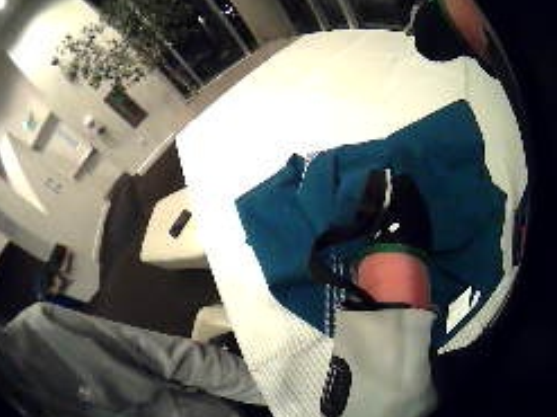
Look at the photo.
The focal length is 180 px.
[request] Give me the depth of the point at <262, 222>.
[reply] 25.3 cm
[request] Give me the depth of the point at <332, 325>.
[reply] 16.7 cm
[request] Give me the depth of the point at <294, 154>.
[reply] 27.6 cm
[request] Give me the depth of the point at <301, 298>.
[reply] 18.8 cm
[request] Give me the depth of the point at <210, 181>.
[reply] 39.3 cm
[request] Give me the depth of the point at <350, 244>.
[reply] 18.0 cm
[request] Checking: how far is the point at <332, 325> from the point at <210, 181>?
[reply] 36.7 cm
